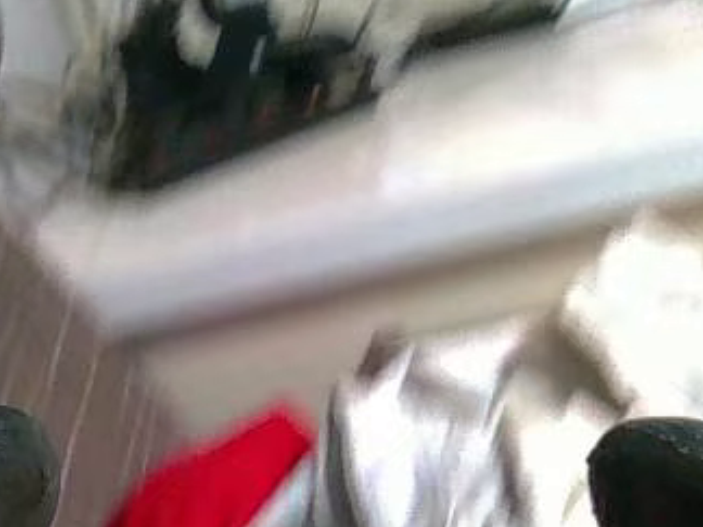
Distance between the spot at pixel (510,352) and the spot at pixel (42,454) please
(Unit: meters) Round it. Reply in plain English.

The spot at pixel (42,454) lies at a distance from the spot at pixel (510,352) of about 0.37 m.

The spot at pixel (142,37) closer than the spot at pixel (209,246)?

No

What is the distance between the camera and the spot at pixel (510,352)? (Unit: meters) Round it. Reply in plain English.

The spot at pixel (510,352) is at a depth of 0.44 m.

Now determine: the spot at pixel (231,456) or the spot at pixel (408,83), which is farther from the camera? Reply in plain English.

Between the spot at pixel (231,456) and the spot at pixel (408,83), the greater distance from the camera belongs to the spot at pixel (408,83).

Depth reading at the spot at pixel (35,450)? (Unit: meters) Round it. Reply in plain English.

The distance from the camera to the spot at pixel (35,450) is 0.09 m.

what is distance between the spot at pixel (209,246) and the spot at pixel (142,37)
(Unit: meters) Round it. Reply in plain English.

A string stretched from the spot at pixel (209,246) to the spot at pixel (142,37) would measure 0.36 m.

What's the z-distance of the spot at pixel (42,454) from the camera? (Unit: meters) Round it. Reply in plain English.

The spot at pixel (42,454) appears at a camera distance of 0.10 m.

